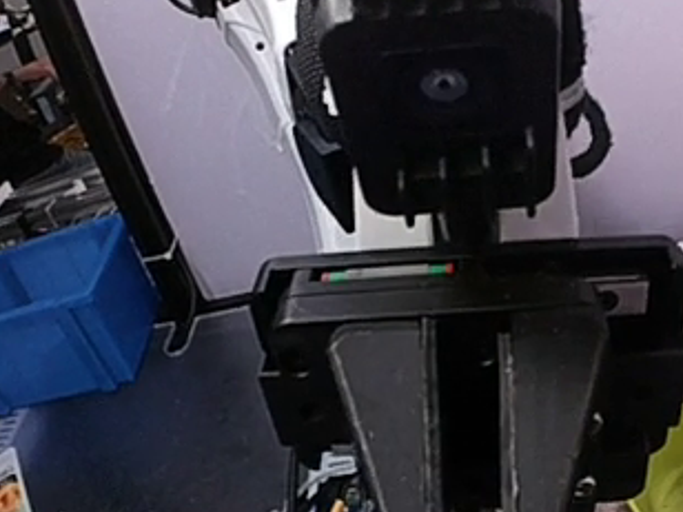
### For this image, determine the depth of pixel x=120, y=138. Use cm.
About 68.0 centimetres.

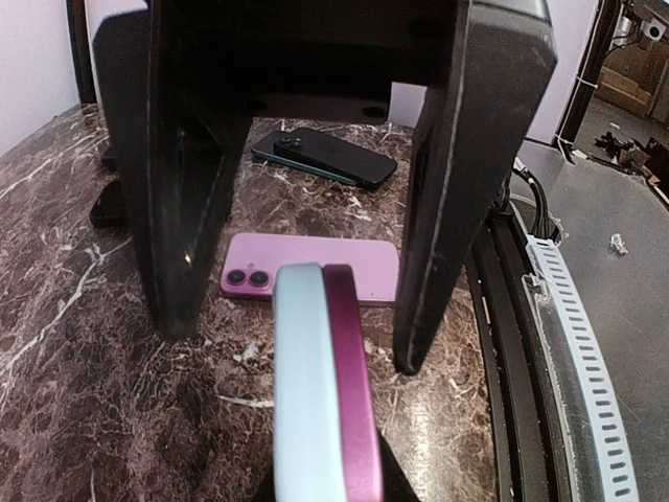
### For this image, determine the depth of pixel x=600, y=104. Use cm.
About 448.5 centimetres.

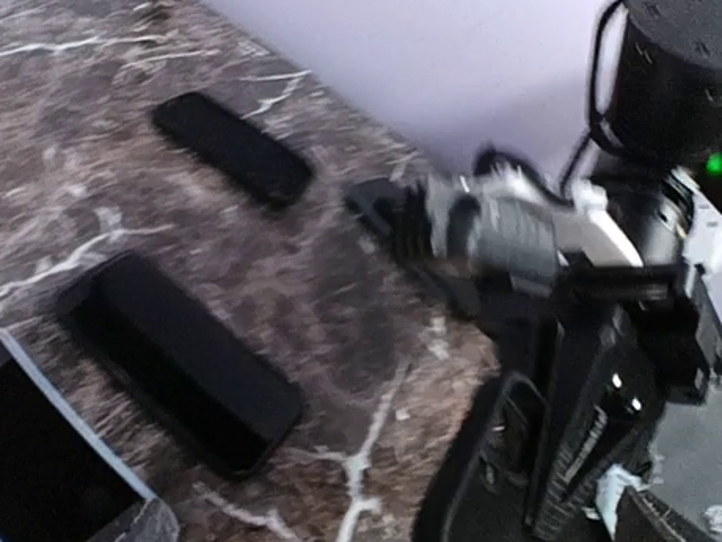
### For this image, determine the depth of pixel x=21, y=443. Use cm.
About 21.3 centimetres.

